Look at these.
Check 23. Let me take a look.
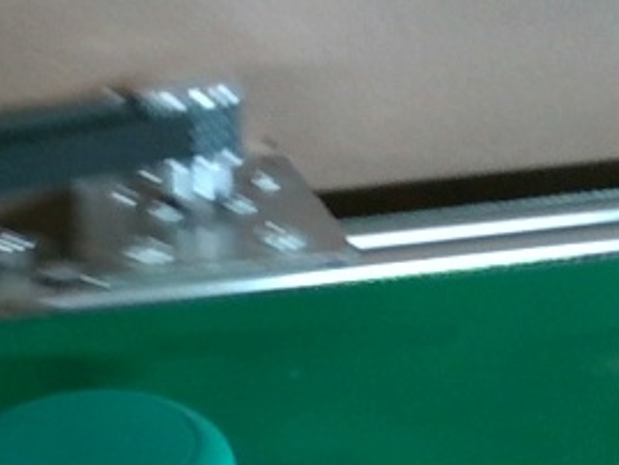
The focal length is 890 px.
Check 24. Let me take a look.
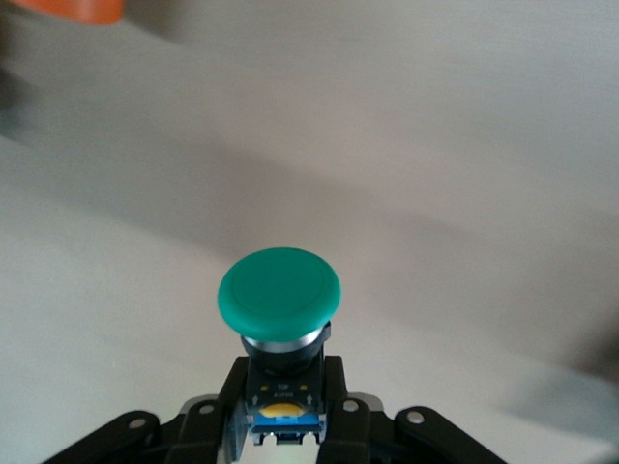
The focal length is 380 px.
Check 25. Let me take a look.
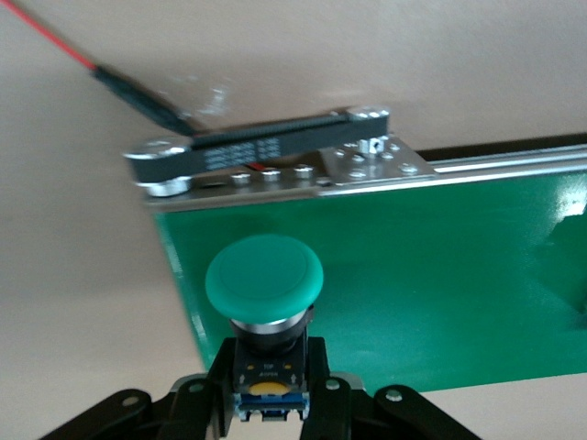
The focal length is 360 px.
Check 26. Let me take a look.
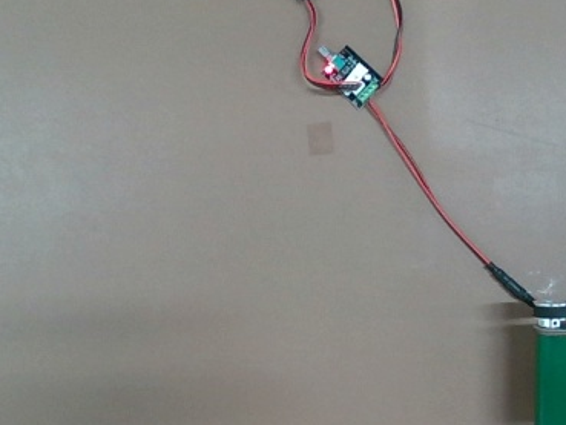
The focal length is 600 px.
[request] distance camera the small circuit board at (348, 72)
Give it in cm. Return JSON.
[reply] {"answer_cm": 55.9}
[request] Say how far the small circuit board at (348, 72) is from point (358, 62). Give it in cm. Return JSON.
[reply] {"answer_cm": 1.3}
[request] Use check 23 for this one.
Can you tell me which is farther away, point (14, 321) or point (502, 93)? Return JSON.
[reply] {"answer": "point (502, 93)"}
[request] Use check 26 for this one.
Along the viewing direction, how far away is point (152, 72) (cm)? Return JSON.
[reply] {"answer_cm": 58.5}
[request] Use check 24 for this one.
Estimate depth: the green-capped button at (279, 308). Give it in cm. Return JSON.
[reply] {"answer_cm": 11.6}
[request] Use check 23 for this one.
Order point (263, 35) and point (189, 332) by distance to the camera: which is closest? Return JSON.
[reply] {"answer": "point (189, 332)"}
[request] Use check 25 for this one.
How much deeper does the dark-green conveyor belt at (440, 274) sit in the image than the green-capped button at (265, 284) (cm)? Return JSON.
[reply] {"answer_cm": 6.6}
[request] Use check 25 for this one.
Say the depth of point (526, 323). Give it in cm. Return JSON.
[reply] {"answer_cm": 20.5}
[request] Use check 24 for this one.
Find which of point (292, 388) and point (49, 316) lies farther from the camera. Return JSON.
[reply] {"answer": "point (49, 316)"}
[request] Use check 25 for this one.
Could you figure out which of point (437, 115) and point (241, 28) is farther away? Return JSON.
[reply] {"answer": "point (437, 115)"}
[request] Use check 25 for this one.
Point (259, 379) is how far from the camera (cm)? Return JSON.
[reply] {"answer_cm": 12.5}
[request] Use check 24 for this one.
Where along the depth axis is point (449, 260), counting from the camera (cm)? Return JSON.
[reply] {"answer_cm": 22.4}
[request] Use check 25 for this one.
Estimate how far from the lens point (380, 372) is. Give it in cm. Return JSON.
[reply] {"answer_cm": 21.7}
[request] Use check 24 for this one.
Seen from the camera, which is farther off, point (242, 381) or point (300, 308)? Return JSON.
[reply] {"answer": "point (242, 381)"}
